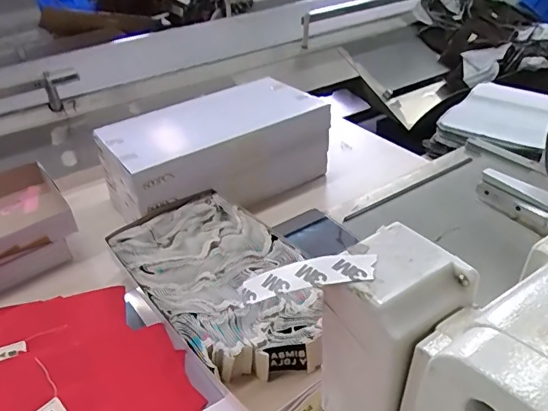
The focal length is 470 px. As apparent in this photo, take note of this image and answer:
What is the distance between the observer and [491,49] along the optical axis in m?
1.427

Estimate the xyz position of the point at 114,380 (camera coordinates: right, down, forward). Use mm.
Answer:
(-148, 162, 429)

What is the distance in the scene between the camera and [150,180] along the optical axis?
57.3 cm

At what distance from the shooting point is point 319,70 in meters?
1.456

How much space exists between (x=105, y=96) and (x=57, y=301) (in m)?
0.727

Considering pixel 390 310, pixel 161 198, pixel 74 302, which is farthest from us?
pixel 161 198

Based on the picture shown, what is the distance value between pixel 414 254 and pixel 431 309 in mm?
24

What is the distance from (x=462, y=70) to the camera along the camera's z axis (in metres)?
1.422

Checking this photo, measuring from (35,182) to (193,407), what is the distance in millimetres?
430

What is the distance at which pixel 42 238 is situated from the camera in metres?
0.557

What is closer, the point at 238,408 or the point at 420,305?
the point at 420,305

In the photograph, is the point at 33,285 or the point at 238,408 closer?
the point at 238,408

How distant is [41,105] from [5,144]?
4.87 inches

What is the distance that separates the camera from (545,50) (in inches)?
54.33

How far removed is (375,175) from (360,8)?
0.984m

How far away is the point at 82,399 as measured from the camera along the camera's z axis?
405 millimetres

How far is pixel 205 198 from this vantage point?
0.620m

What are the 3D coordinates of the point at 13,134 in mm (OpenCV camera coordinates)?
(-602, -164, 1050)

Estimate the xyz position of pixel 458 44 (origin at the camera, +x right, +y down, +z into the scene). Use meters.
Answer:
(0.574, -0.502, 1.514)

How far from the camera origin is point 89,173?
74.9 cm

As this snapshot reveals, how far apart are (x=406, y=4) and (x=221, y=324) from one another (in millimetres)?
1548

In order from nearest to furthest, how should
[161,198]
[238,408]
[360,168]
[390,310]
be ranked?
[390,310], [238,408], [161,198], [360,168]
